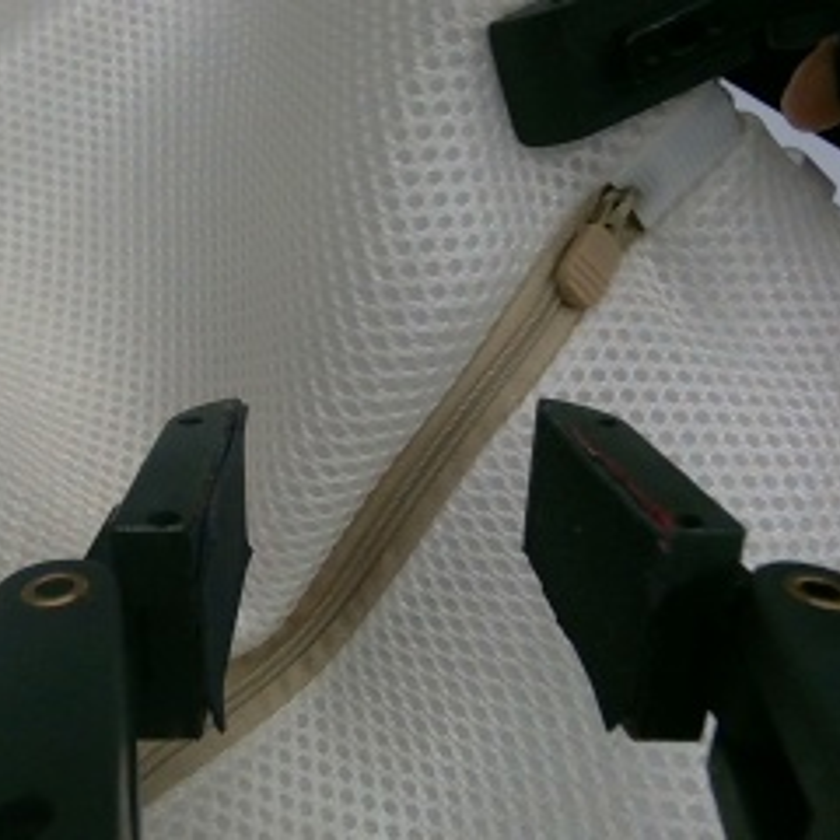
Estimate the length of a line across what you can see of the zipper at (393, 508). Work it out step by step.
Actual span: about 17.9 cm
Edge pixels: (178, 778), (722, 98)
Apparent span = sqrt((722 - 178)^2 + (778 - 98)^2) = 871 px
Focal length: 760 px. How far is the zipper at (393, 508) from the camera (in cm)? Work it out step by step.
Depth = focal length * actual span / apparent span = 760 * 17.9 / 871 = 15.6 cm
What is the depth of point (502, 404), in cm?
16.1
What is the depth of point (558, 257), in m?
0.16
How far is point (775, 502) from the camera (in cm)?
16.0
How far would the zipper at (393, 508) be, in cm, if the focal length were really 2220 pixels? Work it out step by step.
Depth = focal length * actual span / apparent span = 2220 * 17.9 / 871 = 45.6 cm
